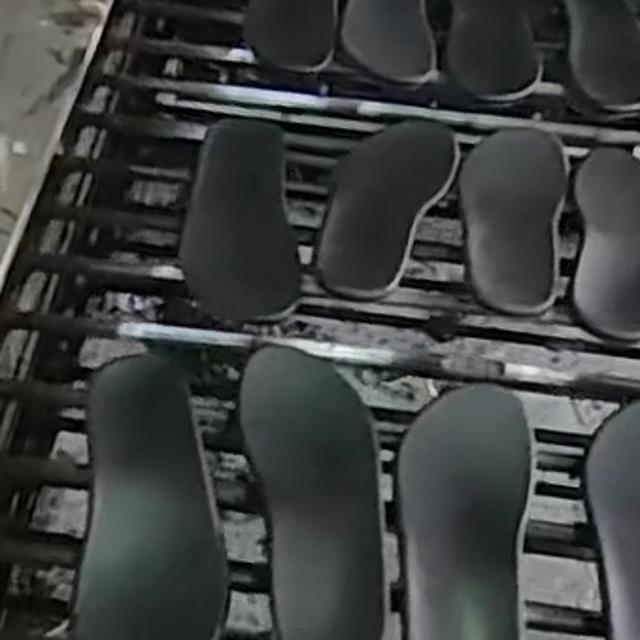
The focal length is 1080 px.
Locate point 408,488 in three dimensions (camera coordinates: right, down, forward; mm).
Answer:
(59, 113, 732)

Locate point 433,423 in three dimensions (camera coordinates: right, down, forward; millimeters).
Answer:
(79, 73, 770)

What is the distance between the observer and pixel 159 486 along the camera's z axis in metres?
0.705

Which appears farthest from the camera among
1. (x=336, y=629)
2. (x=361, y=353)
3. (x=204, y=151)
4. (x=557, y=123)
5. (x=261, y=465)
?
(x=557, y=123)

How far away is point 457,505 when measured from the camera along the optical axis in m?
0.727

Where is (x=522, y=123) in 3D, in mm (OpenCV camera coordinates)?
(193, -188, 1051)

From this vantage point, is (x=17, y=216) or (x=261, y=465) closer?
(x=261, y=465)

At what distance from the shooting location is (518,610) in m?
0.668

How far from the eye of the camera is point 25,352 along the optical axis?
1.093 m

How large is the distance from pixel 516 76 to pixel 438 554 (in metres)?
0.571

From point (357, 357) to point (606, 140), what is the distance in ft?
1.265

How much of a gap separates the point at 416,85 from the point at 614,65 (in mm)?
207

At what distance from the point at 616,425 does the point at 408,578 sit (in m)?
0.206

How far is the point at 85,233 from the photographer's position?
4.053 ft

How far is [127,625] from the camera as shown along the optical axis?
64.3 cm

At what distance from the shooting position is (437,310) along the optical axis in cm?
84.2

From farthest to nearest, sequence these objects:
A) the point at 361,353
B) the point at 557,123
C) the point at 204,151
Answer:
the point at 557,123 > the point at 204,151 > the point at 361,353

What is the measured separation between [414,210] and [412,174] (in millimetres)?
53

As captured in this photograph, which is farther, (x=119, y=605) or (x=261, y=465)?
(x=261, y=465)

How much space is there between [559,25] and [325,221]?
413 mm

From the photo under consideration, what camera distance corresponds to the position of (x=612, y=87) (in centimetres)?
108.8

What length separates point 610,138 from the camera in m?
1.052

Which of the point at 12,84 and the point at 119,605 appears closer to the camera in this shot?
the point at 119,605
